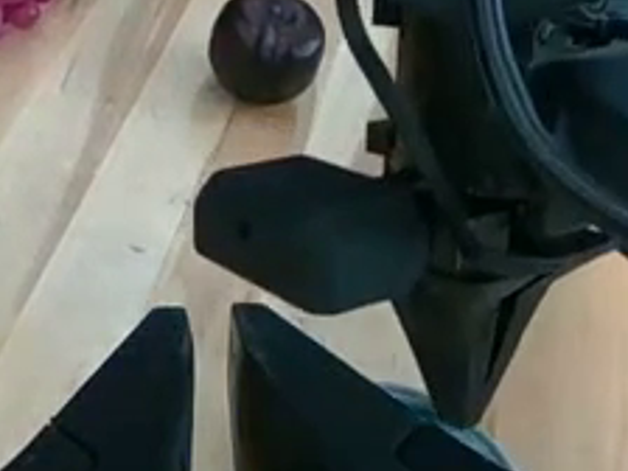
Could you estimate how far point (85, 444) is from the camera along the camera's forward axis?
2.72 inches

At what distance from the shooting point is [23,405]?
32.1 centimetres

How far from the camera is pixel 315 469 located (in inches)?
2.92

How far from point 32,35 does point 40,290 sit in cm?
16.2

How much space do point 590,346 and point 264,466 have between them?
360 millimetres

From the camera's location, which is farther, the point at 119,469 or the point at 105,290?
the point at 105,290

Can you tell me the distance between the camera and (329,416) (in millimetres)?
78

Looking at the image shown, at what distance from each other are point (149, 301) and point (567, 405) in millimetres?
177

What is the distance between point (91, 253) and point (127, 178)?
0.048m

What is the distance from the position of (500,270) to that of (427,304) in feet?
0.131

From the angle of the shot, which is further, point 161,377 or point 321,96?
point 321,96

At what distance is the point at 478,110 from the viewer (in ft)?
0.802

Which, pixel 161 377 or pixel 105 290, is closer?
pixel 161 377

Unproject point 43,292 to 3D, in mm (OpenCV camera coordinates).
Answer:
(-108, 23, 355)

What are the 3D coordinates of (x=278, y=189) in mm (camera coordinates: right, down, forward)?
(-10, -13, 249)

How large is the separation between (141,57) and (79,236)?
0.419ft

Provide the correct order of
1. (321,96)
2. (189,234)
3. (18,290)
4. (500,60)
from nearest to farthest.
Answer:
1. (500,60)
2. (18,290)
3. (189,234)
4. (321,96)

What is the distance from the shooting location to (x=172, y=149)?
0.429 meters

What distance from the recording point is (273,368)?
0.088 meters

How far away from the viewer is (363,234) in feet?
0.780

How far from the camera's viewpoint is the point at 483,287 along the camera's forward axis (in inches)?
11.10

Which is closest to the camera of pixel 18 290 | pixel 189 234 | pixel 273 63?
pixel 18 290

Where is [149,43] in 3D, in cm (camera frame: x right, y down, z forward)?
(-8.7, -10.2, 47.5)
